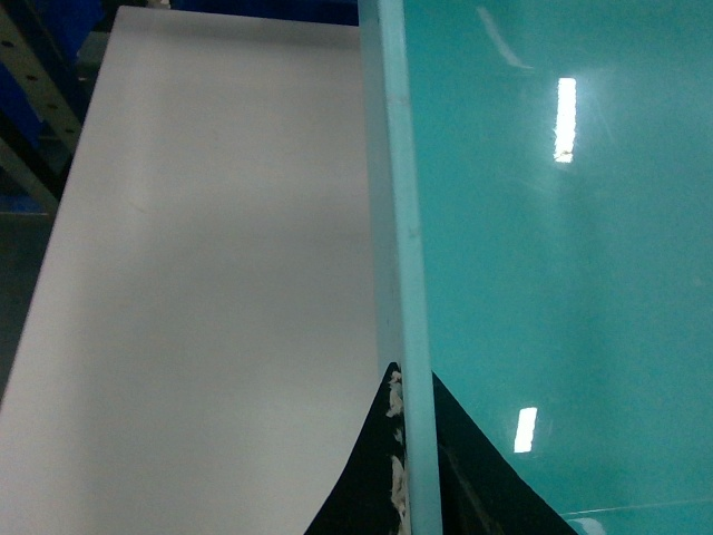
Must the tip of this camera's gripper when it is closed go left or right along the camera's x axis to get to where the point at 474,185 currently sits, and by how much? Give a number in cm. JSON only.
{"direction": "right", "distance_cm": 3.3}

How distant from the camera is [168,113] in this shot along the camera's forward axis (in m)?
0.385

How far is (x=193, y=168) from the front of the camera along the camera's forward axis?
14.31 inches

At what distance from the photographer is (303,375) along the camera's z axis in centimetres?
31.5

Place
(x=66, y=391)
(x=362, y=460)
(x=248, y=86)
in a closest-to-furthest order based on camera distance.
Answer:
(x=362, y=460)
(x=66, y=391)
(x=248, y=86)

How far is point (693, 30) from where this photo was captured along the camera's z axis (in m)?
0.190

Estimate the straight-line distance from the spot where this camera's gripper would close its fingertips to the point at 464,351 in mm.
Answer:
69

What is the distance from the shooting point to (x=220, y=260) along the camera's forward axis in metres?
0.333

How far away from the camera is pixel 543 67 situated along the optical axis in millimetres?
181

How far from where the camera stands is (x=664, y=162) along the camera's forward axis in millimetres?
183

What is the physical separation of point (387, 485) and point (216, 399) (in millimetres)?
263

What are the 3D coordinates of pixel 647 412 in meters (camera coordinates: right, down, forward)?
(0.107, 0.052, 0.170)

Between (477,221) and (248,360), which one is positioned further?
(248,360)

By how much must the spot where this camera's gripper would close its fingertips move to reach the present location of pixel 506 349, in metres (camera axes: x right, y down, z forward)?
(0.043, 0.004, 0.066)

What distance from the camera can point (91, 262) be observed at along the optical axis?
0.322 m

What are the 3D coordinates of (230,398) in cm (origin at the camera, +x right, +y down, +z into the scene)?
(-9.1, 8.2, 30.2)

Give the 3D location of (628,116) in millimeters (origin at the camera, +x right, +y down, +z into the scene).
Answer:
(107, -66, 183)

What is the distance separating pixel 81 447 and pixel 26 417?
0.139ft

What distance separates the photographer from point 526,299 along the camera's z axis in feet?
0.555

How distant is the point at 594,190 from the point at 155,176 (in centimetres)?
31.6

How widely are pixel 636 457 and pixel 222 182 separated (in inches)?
12.77

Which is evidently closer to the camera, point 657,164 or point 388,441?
point 388,441

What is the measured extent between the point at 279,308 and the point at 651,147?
0.240 m

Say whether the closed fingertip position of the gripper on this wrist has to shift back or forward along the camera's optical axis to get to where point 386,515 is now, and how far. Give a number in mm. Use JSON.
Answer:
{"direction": "back", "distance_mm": 40}

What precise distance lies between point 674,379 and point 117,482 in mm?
305

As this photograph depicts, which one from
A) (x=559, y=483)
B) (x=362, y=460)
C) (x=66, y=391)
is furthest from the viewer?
(x=66, y=391)

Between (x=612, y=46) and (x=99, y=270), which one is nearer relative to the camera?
(x=612, y=46)
